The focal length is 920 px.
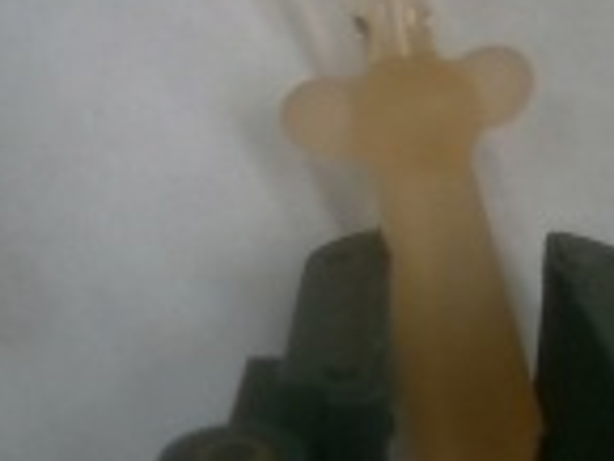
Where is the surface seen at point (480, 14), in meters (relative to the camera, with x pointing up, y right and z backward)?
(0.027, 0.022, -0.114)

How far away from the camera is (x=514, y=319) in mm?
92

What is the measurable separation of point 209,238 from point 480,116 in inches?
1.38

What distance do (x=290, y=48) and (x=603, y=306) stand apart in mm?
52

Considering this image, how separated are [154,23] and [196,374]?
0.042m

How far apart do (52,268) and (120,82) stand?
0.076 feet

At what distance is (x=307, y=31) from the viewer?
0.368 feet

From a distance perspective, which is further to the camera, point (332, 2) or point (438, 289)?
point (332, 2)

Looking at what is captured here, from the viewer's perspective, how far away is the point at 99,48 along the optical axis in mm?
110

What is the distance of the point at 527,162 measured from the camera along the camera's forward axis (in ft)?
0.375

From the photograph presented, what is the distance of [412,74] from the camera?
0.097 metres

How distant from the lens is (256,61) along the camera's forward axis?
112 millimetres

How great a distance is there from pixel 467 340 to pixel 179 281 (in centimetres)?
3.7

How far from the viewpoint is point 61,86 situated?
0.110 m

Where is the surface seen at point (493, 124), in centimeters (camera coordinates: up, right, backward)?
(1.3, 2.3, -11.3)

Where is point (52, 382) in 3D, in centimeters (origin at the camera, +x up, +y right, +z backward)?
(-1.8, -2.9, -10.9)

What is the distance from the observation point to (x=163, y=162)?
11.1 cm

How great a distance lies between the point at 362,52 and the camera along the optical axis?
108 mm

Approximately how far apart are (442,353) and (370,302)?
0.045 ft
